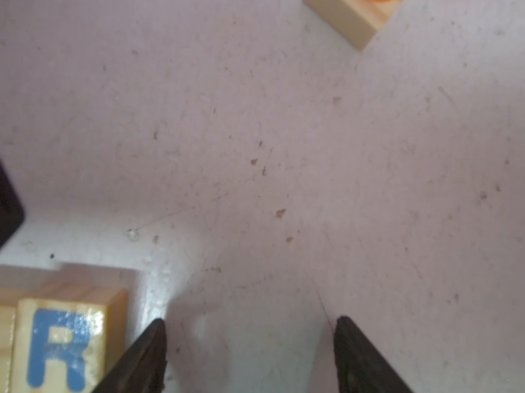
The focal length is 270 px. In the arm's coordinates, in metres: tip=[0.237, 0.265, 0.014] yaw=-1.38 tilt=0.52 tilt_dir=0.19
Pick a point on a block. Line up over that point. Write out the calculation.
Block: at (70, 339)
Going straight down, the gripper lands at: (256, 325)
Error right in the image: about -0.061 m
Error up in the image: about 0.001 m
Image right, in the arm's axes = (cos(yaw), sin(yaw)) = (cos(-1.38), sin(-1.38)) = (0.190, -0.982)
Image up, in the arm's axes = (-sin(yaw), cos(yaw)) = (0.982, 0.190)
Move = error right * image right + error up * image up = -0.061 * (0.190, -0.982) + 0.001 * (0.982, 0.190) = (-0.011, 0.060) m
Goal = tip + move = (0.237, 0.265) + (-0.011, 0.060) = (0.226, 0.325) m
Distance to move = sqrt((-0.011)^2 + 0.060^2) = 0.061 m
Lined up to begin with (within 0.02 m)? 0.061 >= 0.02, so no
